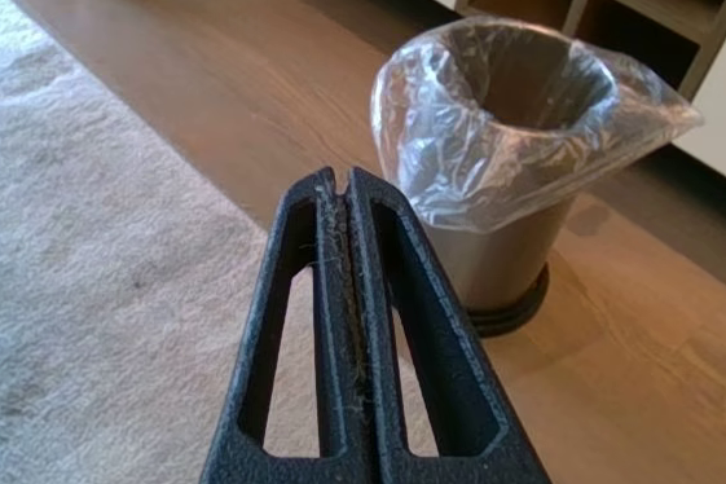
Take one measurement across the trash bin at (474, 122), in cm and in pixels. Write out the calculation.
Actual size ≈ 23.6 cm
Edges: (395, 54), (570, 205)
Size in pixels = sqrt((570 - 395)^2 + (205 - 54)^2) = 231 px
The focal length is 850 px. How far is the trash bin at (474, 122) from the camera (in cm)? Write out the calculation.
Distance = focal length * actual size / size in pixels = 850 * 23.6 / 231 = 86.8 cm
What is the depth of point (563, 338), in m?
1.026
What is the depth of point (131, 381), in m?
0.939
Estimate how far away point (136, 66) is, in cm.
134.2
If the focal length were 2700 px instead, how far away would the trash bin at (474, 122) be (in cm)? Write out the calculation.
Distance = focal length * actual size / size in pixels = 2700 * 23.6 / 231 = 275.8 cm
